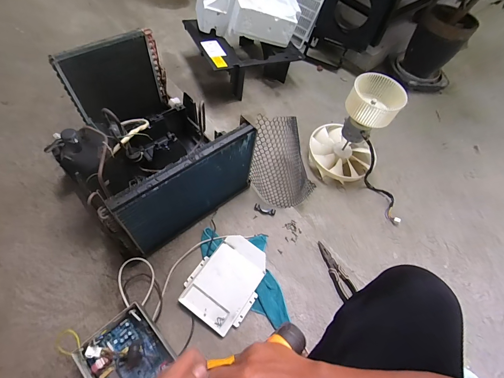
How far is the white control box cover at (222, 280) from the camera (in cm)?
76.1
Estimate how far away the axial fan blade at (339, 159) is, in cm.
111.8
